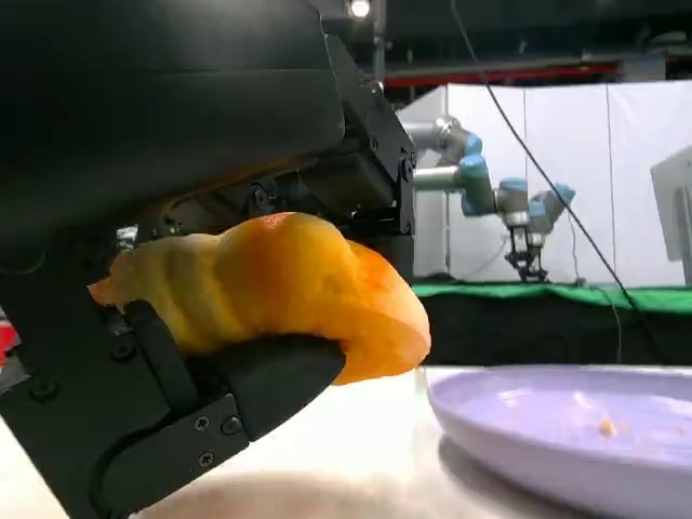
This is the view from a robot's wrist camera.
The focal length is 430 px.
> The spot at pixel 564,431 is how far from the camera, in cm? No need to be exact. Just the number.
23
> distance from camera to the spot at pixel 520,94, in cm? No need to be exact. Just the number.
207
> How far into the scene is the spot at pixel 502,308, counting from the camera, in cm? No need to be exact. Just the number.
80
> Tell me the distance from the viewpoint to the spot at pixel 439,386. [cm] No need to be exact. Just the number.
23
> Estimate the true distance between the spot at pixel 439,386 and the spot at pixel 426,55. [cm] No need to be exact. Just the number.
417
